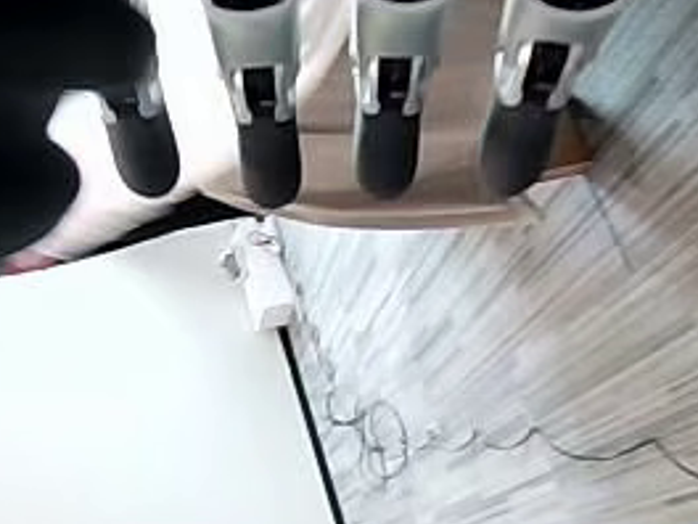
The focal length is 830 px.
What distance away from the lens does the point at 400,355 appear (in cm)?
170.8

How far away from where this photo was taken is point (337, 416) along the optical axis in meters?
2.147

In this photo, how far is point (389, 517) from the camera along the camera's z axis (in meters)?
1.945

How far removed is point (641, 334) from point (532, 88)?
0.964 meters

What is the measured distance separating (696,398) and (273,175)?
36.60 inches

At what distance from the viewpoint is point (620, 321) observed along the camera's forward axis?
1.089 meters

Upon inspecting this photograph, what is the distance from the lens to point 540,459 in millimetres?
1312

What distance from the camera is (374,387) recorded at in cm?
188.1

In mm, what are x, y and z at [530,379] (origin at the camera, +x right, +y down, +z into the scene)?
(272, 181, 1296)

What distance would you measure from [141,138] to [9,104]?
0.106 metres

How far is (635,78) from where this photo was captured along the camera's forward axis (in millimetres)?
993

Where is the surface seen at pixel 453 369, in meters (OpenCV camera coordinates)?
(0.186, 0.195, 1.517)

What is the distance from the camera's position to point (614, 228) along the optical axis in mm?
1070

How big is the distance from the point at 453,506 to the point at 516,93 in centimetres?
155.9

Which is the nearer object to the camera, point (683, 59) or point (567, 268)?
point (683, 59)

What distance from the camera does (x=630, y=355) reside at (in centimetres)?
108.5

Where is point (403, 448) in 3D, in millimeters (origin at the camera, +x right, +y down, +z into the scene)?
(116, 404, 1797)

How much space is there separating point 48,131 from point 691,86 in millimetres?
949

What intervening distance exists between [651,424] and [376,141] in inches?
38.94
